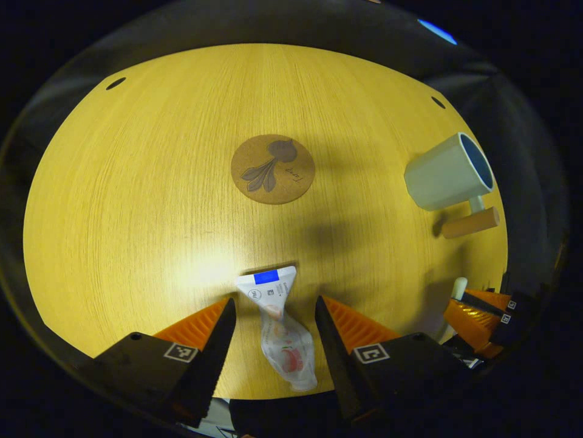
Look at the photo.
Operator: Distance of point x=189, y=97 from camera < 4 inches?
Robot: Nope.
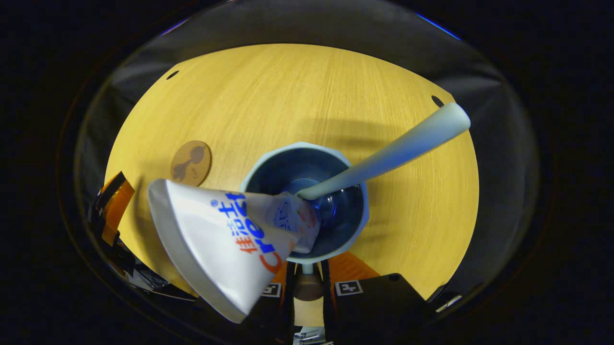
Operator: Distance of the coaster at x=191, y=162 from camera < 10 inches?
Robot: Yep.
